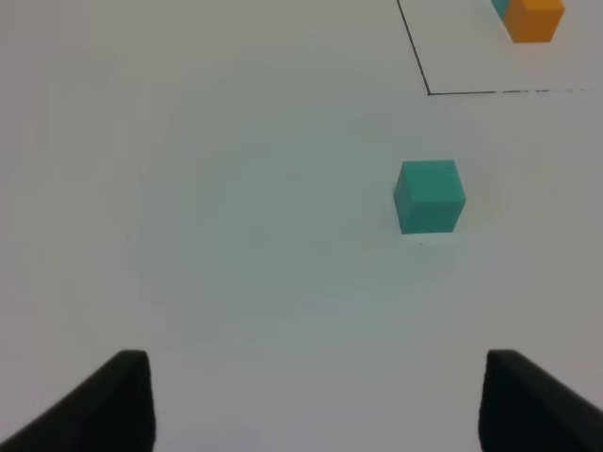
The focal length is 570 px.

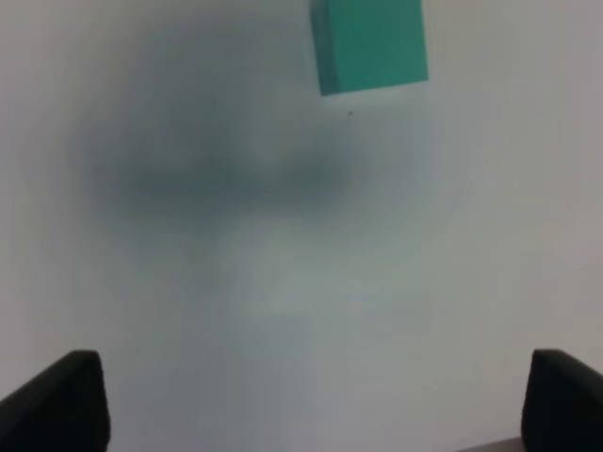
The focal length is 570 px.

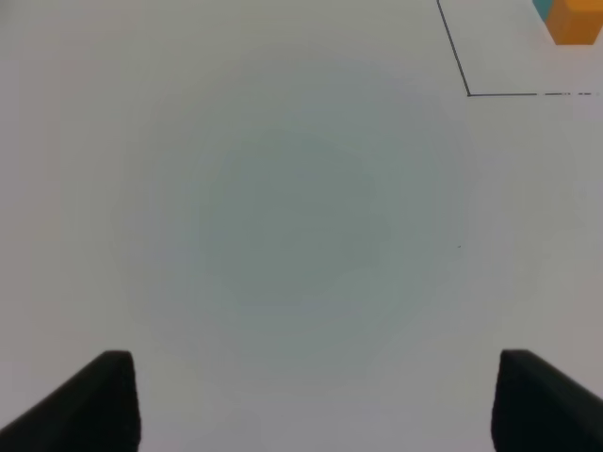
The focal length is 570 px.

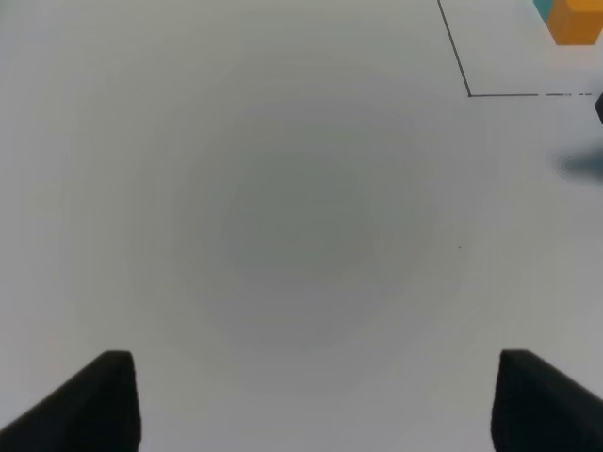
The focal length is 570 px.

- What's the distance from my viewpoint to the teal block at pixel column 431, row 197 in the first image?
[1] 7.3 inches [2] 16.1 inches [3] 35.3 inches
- [2]
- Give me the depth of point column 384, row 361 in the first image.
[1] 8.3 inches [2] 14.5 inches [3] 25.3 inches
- [2]
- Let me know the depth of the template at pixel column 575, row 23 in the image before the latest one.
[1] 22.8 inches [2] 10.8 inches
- [1]
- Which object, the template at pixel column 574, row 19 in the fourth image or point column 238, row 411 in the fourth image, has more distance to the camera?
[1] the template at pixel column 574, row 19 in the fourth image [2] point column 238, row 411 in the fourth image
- [1]
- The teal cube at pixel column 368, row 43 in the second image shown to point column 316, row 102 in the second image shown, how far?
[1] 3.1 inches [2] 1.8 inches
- [2]
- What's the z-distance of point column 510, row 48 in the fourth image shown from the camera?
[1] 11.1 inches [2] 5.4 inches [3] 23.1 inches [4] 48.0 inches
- [3]
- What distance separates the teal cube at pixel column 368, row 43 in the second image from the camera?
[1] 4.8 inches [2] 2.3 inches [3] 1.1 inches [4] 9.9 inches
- [4]
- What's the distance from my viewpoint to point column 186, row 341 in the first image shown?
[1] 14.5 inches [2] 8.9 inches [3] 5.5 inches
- [1]
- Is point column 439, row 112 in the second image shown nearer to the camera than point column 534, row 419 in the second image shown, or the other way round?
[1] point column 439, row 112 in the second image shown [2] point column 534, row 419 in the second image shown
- [2]
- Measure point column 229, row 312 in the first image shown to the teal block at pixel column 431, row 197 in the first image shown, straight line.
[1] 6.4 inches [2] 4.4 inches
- [1]
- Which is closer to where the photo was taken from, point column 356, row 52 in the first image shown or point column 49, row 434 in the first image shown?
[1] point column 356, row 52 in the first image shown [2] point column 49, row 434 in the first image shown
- [2]
